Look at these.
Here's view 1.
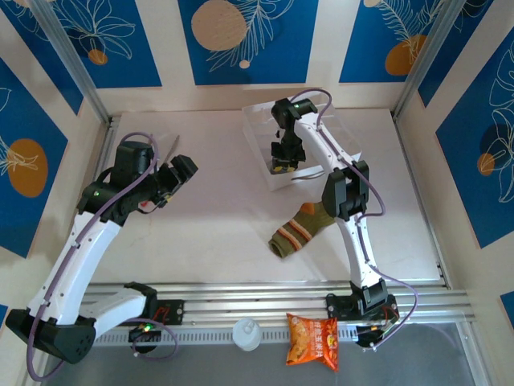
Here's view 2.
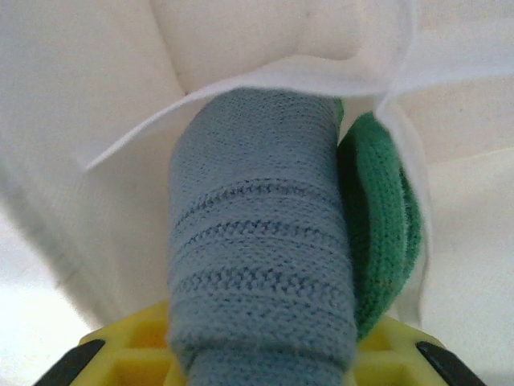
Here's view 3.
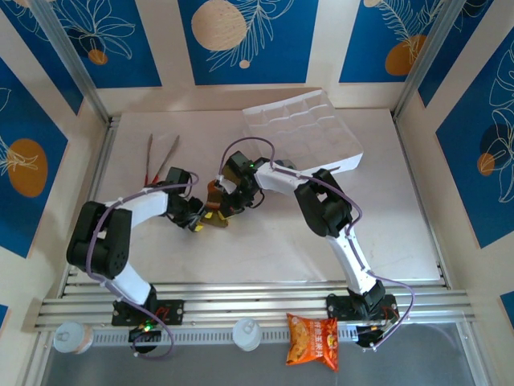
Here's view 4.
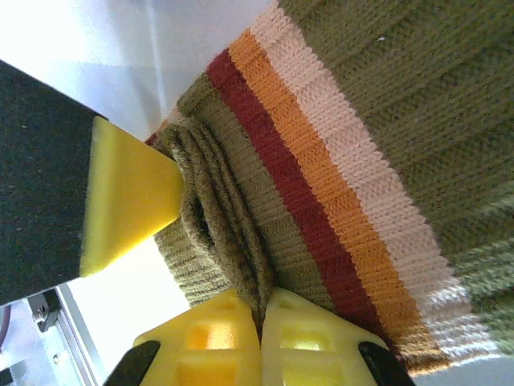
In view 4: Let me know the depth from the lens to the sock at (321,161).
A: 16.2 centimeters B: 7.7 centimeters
B
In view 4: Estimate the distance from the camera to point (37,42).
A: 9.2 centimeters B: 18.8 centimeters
B
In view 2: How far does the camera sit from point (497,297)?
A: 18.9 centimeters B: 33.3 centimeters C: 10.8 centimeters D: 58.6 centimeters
A
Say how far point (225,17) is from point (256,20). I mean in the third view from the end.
1.4 centimeters
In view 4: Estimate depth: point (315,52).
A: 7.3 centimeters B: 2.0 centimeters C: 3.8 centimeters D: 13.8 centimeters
A
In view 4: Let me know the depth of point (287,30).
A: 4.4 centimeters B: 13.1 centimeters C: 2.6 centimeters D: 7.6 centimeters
D
